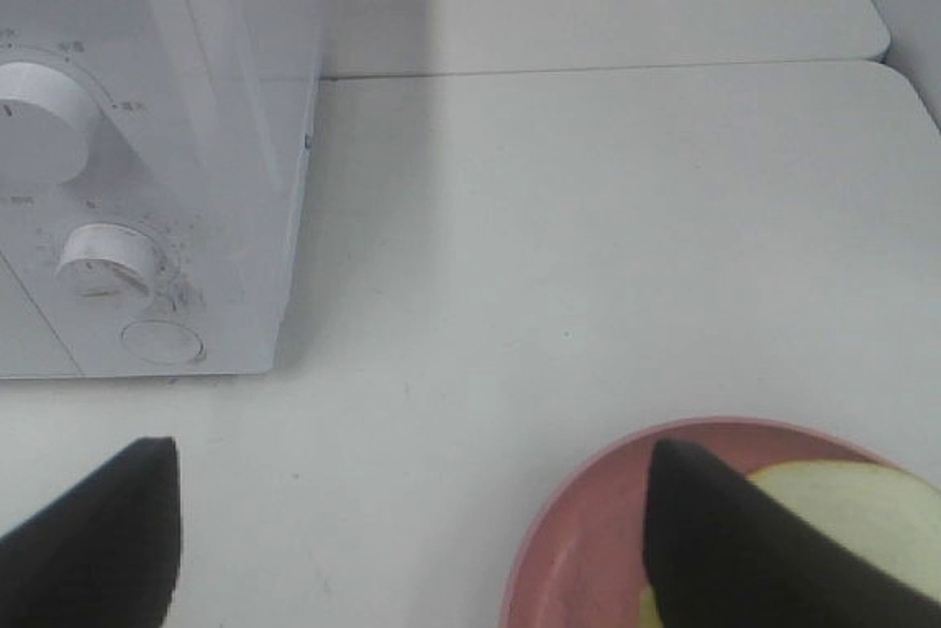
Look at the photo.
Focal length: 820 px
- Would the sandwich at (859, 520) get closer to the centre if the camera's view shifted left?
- No
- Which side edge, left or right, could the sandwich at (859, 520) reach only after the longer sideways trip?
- Left
